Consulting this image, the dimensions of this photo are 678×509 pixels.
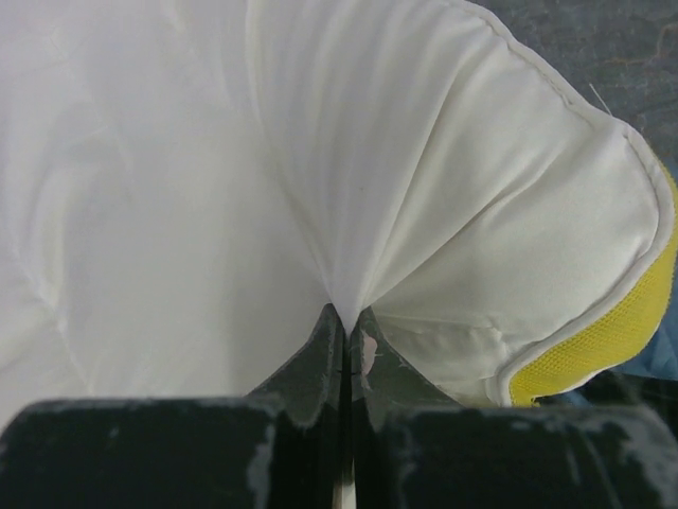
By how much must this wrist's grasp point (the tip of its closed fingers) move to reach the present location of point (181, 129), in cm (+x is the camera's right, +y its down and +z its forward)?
(-9.7, -9.3, 12.7)

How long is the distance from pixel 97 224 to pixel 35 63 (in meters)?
0.116

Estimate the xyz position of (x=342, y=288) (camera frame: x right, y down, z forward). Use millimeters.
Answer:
(1, 11, 142)

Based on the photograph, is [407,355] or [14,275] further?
[14,275]

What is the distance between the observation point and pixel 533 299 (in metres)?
0.126

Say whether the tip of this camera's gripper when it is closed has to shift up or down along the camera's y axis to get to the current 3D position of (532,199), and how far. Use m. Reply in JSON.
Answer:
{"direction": "up", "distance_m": 0.035}

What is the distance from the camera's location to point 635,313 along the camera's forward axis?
124 millimetres

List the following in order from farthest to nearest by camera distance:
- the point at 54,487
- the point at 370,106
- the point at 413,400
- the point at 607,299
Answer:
1. the point at 370,106
2. the point at 607,299
3. the point at 413,400
4. the point at 54,487

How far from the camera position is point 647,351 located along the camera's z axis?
501 millimetres

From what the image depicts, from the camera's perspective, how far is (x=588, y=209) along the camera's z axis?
125 millimetres

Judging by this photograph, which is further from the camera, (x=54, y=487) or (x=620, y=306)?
(x=620, y=306)

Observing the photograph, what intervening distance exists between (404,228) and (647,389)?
22.5 centimetres

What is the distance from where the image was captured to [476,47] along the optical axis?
5.51 inches

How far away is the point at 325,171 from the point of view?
0.168 meters

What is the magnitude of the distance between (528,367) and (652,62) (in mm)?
567

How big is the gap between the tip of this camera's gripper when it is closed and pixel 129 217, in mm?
194

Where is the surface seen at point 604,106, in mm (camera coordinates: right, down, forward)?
(302, -168, 507)

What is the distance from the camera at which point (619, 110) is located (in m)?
0.511

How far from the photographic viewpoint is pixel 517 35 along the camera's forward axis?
0.482m

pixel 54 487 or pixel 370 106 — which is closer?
pixel 54 487

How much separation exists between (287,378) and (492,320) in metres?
0.069

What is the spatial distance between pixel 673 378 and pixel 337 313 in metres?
0.560

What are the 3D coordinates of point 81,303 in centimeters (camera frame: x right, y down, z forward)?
(-16.0, 3.1, 28.8)

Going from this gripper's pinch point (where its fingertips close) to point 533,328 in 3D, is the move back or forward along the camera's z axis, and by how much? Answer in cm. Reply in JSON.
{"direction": "back", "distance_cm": 2.2}

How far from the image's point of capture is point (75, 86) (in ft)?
0.983

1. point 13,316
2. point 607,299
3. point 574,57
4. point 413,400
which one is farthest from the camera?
point 574,57

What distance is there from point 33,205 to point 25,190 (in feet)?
0.036
